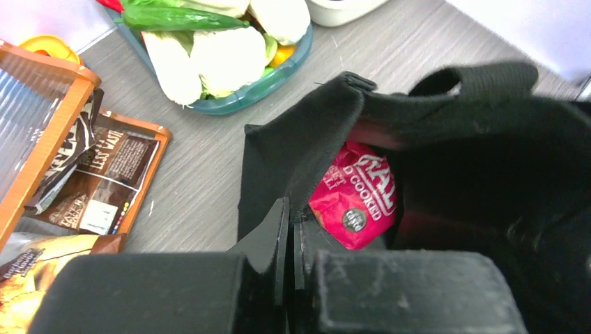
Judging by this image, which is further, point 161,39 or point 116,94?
point 116,94

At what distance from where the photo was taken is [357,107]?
0.111 meters

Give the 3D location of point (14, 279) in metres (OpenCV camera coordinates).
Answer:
(-0.317, 0.126, 0.337)

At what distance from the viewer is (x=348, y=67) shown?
0.548 meters

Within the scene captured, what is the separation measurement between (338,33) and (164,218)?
45.1 cm

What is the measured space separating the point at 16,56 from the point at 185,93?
18.2 cm

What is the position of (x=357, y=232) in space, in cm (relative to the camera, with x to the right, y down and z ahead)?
(8.0, 8.4, 39.0)

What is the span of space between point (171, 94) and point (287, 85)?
0.696 ft

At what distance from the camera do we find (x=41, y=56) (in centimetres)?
34.0

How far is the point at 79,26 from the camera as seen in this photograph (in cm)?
54.5

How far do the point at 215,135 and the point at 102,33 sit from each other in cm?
31.7

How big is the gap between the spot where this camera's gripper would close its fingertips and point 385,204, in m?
0.272

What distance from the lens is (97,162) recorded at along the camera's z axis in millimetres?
413

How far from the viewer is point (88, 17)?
54.7cm

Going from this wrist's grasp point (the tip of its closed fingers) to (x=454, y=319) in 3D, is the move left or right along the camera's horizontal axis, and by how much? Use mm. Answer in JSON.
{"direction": "right", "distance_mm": 19}

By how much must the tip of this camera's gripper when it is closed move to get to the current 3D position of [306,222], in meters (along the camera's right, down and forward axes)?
(0.007, 0.001, -0.042)

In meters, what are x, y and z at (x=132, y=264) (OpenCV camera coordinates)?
(-0.018, 0.011, 0.033)

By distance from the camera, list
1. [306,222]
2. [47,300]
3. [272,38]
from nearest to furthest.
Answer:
[47,300] → [306,222] → [272,38]

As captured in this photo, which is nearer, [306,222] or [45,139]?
[306,222]

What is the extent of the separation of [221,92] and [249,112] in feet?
0.286

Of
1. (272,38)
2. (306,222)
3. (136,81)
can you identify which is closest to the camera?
(306,222)

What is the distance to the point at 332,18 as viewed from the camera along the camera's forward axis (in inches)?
21.20

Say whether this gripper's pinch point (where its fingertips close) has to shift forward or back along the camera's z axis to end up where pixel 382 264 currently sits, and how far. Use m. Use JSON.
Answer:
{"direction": "back", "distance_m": 0.116}

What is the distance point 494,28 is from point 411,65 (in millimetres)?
196

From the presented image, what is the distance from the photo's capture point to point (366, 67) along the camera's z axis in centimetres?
55.0

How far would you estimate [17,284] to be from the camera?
0.335 metres

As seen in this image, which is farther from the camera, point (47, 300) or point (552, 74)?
point (552, 74)
